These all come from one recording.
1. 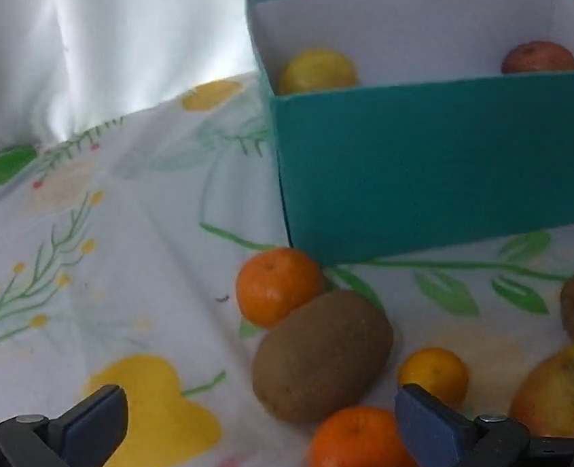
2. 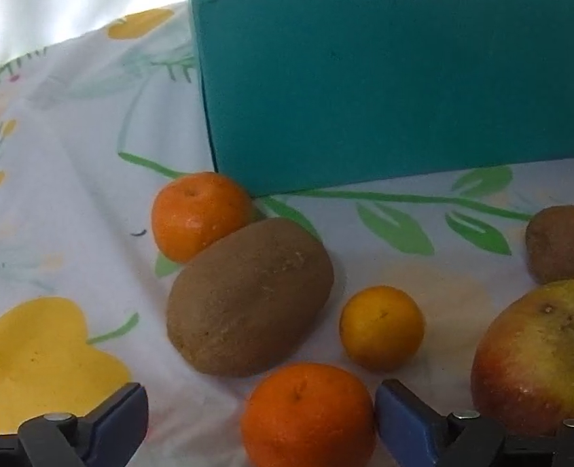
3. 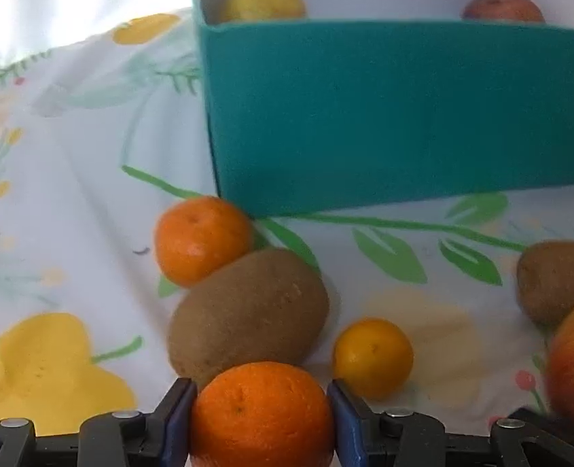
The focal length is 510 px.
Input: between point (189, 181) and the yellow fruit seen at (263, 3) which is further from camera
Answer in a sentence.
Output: The yellow fruit seen at (263, 3) is further away.
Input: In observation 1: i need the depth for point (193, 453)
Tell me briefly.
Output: Estimated at 8.1 inches.
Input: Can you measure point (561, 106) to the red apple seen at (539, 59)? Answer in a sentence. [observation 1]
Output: My estimate is 6.6 inches.
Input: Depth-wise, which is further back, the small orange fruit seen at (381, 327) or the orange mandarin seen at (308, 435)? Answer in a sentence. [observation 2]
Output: The farther one is the small orange fruit.
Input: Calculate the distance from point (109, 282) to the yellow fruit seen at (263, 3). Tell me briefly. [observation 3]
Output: About 8.5 inches.
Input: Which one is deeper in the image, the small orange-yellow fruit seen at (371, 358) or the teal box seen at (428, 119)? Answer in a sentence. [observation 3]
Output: The teal box, it's more distant.
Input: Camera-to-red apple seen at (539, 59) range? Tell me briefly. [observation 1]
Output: About 14.0 inches from the camera.
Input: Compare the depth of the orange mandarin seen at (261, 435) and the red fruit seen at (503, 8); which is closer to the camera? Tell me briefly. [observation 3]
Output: Closer: the orange mandarin
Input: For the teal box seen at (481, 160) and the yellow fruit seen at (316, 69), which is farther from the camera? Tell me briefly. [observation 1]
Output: Probably the yellow fruit.
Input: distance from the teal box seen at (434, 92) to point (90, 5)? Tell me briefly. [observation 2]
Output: Around 12.7 inches, point to point.
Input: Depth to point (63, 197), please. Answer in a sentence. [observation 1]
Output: I'd say 14.5 inches.
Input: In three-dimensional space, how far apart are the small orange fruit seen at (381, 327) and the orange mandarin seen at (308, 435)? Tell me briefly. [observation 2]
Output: Straight line: 2.0 inches.
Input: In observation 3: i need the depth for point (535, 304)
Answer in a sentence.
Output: Its depth is about 8.1 inches.
